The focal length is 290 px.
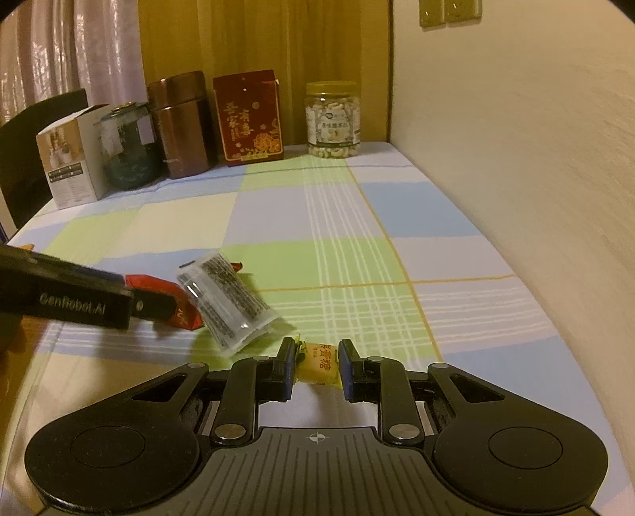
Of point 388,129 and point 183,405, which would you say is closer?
point 183,405

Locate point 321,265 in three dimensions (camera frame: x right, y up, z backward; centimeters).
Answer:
(0.5, 0.8, -27.0)

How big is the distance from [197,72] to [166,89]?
6.1 cm

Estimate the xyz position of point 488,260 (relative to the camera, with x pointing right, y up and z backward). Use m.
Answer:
(0.173, 0.013, -0.262)

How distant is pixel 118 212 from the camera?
40.8 centimetres

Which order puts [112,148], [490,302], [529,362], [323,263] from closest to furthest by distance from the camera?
[529,362]
[490,302]
[323,263]
[112,148]

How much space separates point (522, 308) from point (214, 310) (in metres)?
0.251

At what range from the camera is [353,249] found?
0.941 feet

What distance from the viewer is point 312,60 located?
46.7 cm

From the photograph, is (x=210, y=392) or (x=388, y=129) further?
(x=388, y=129)

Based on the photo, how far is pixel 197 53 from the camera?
42.5cm

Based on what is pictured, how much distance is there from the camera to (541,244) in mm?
211

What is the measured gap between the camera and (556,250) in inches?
7.52

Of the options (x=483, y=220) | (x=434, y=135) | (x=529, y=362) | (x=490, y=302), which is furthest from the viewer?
(x=434, y=135)

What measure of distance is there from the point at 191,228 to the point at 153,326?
159 millimetres

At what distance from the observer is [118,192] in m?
0.477

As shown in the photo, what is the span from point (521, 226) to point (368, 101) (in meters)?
0.434

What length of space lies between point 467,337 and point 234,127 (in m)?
0.471

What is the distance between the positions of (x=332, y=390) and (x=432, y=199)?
0.981 ft

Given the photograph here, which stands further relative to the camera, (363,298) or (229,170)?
(229,170)

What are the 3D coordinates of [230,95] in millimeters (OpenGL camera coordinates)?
(-143, 299, -416)

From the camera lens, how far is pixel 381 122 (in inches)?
22.00

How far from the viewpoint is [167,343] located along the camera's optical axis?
0.205 m
